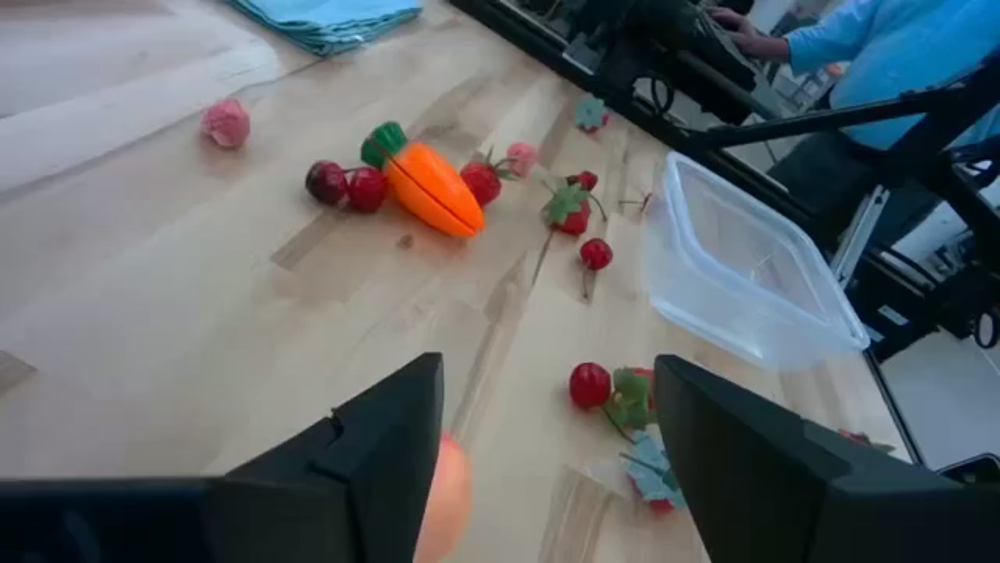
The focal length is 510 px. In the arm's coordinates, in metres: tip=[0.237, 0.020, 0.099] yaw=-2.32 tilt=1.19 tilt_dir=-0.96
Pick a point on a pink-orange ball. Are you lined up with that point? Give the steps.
Pink-orange ball: pixel (449, 493)
Where the gripper would land, going straight down: (372, 560)
Gap right in the picture: about 0.017 m
Gap up in the picture: about 0.016 m
Picture right, in the arm's axes = (cos(yaw), sin(yaw)) = (cos(-2.32), sin(-2.32)) = (-0.681, -0.732)
Picture up, in the arm's axes = (-sin(yaw), cos(yaw)) = (0.732, -0.681)
Move = gap right * picture right + gap up * picture up = 0.017 * (-0.681, -0.732) + 0.016 * (0.732, -0.681) = (0.000, -0.023) m
Target = tip + move = (0.237, 0.020) + (0.000, -0.023) = (0.237, -0.003) m
Distance to move = sqrt(0.000^2 + (-0.023)^2) = 0.023 m
Lined up (within 0.02 m)? 0.023 >= 0.02, so no
